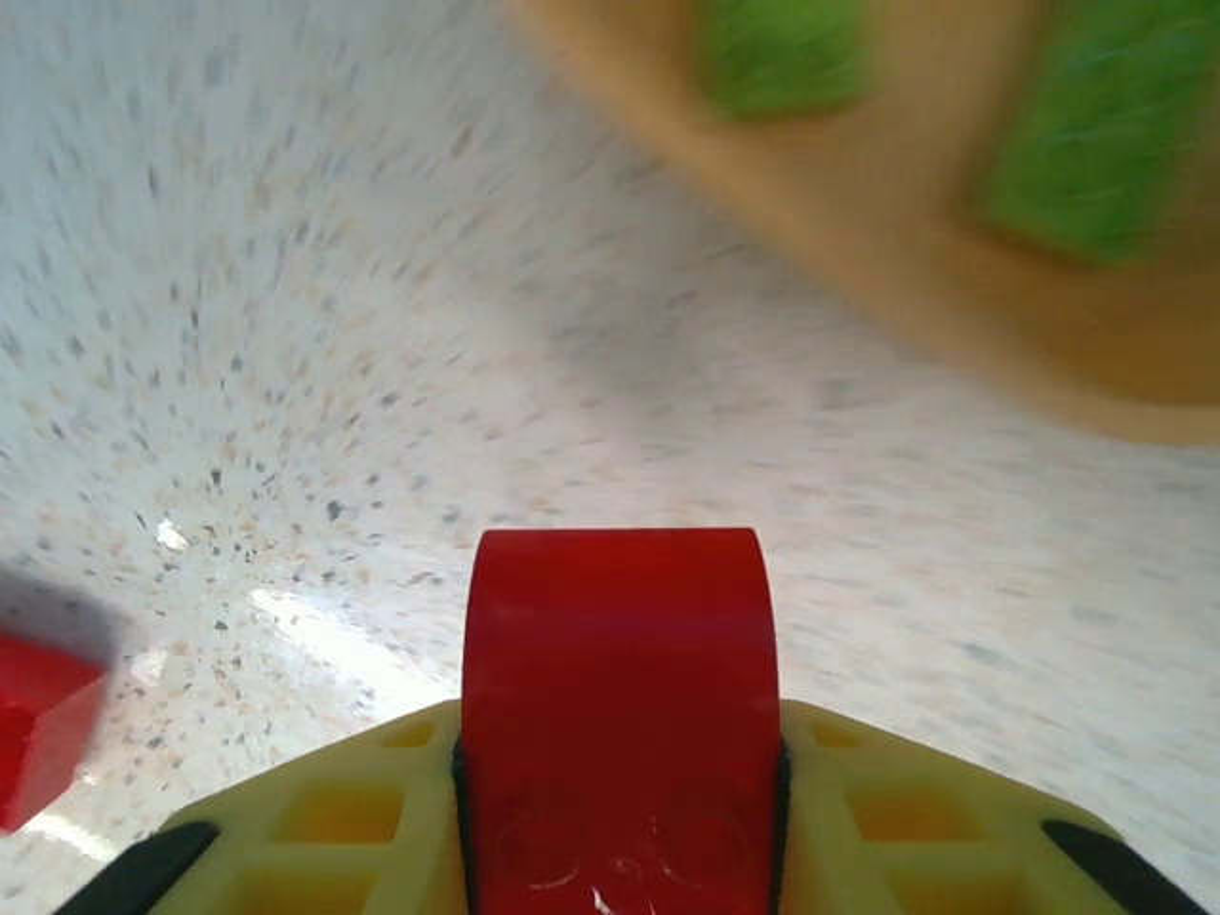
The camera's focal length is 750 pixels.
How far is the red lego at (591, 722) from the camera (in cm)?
7.1
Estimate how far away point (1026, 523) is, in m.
0.171
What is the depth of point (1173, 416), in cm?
16.4
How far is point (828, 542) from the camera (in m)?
0.172
